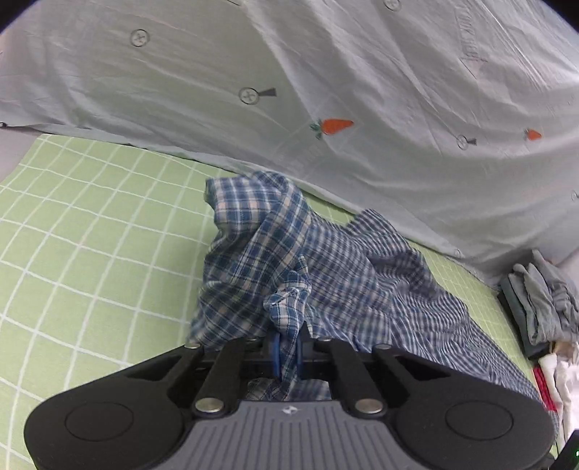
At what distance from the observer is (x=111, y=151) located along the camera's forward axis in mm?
281

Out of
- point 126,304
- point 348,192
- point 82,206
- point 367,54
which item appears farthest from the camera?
point 348,192

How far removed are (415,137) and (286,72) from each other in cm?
24.5

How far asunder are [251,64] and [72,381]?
391 mm

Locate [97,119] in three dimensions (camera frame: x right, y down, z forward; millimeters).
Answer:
(-288, -215, 286)

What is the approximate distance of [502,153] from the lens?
399mm

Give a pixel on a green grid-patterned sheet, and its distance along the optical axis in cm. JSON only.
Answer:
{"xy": [91, 231], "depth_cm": 20.4}

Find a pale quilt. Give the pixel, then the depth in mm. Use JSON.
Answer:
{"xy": [326, 90], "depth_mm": 330}

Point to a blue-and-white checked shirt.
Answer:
(275, 253)

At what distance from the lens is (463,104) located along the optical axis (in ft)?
1.109

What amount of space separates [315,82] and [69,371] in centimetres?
42.2

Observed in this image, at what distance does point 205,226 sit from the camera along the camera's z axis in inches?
11.11

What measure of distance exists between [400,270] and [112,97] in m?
0.493

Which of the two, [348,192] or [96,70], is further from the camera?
[348,192]

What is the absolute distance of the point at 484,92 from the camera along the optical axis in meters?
0.310

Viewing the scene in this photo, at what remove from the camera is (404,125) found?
1.237 ft

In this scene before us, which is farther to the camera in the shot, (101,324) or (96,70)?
(96,70)

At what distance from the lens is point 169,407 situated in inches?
2.19

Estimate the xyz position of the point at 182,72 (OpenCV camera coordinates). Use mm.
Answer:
(-143, -257, 277)

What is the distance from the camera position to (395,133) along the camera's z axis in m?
0.388
